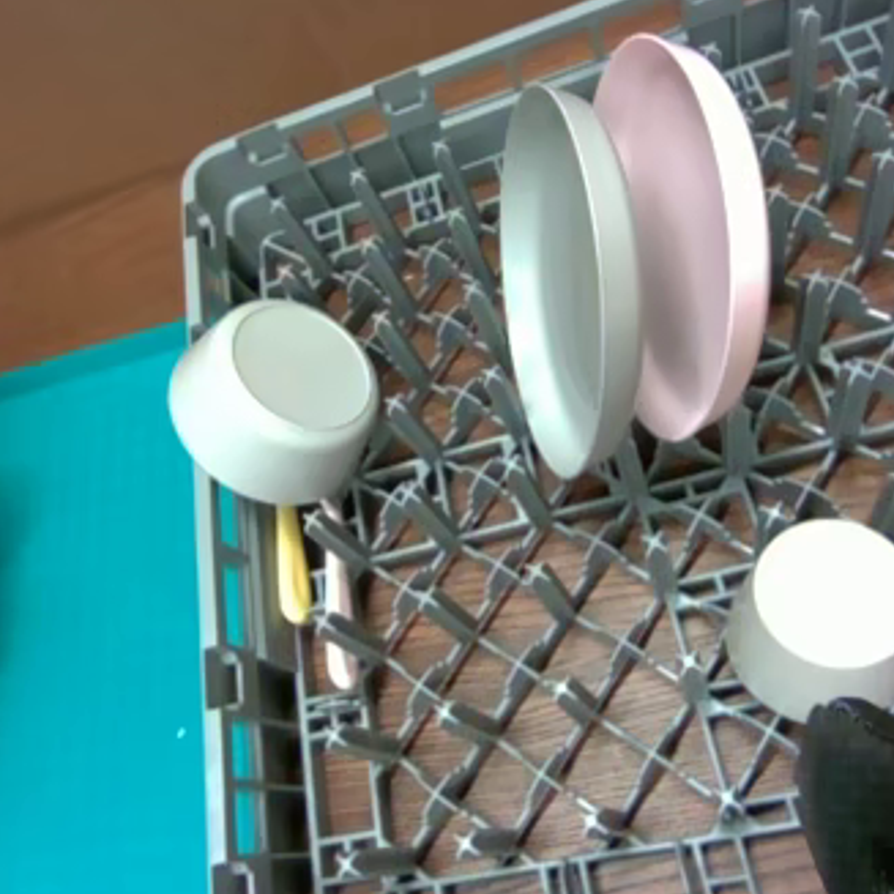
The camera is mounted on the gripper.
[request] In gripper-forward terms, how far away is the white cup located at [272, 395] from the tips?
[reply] About 0.348 m, forward only.
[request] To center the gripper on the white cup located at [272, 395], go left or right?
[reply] From what I can see, left.
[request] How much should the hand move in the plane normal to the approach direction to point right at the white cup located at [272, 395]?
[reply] Move 0.059 m left and 0.108 m down.
